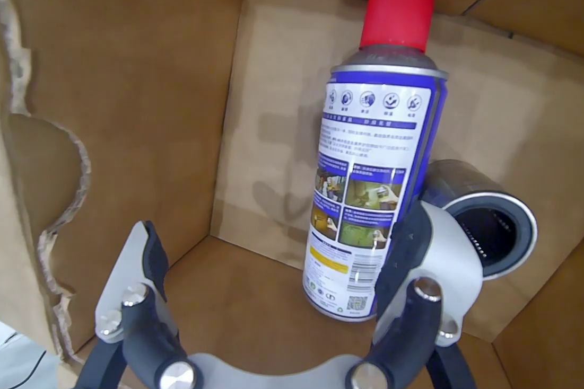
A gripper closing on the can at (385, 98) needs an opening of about 0.059 m.
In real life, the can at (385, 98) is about 0.164 m long.
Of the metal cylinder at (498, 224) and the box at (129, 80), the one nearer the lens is the box.
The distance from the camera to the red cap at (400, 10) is 0.112 m.
